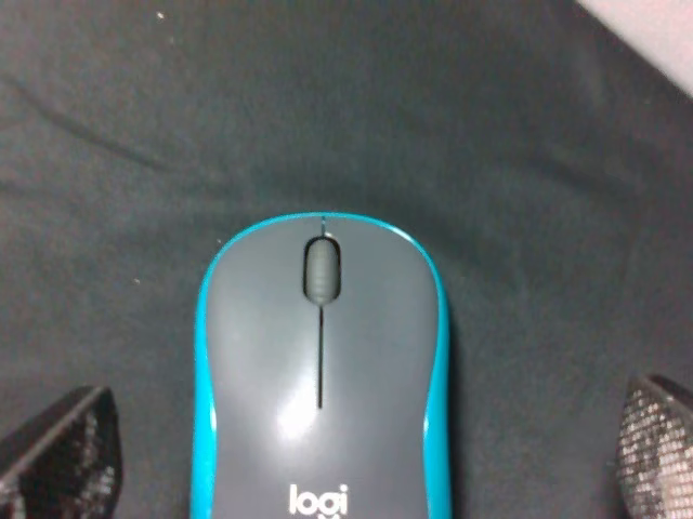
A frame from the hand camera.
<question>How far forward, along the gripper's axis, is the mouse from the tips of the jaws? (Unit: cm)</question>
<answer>2.3 centimeters.</answer>
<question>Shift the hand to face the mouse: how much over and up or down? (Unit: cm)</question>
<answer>0.7 centimeters to the left and 0.8 centimeters up.</answer>
